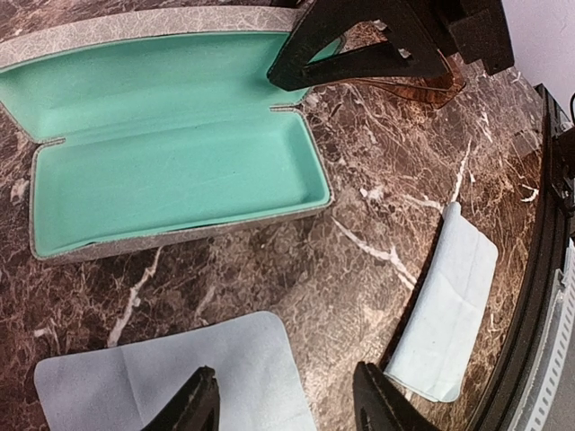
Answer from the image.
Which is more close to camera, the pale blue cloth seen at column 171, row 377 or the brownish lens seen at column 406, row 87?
pale blue cloth

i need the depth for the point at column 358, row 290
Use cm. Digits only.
17.3

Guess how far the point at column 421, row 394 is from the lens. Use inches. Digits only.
6.3

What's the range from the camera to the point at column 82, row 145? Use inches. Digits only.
5.7

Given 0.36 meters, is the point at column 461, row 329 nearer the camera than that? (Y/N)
Y.

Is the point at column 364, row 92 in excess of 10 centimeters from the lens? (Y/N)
Y.

